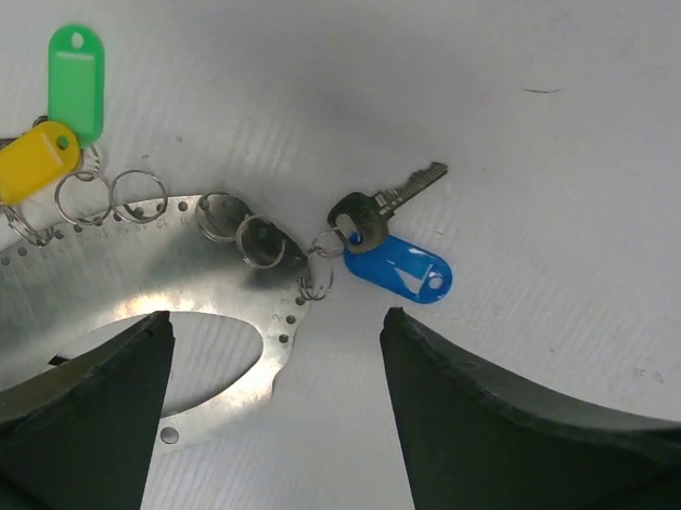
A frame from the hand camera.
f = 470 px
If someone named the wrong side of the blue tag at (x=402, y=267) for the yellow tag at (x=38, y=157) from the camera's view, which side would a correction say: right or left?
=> left
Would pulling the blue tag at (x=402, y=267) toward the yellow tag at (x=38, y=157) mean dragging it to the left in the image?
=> yes
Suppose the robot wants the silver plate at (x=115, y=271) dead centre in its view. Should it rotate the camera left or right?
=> left
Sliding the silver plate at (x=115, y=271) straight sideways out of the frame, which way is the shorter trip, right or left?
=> left
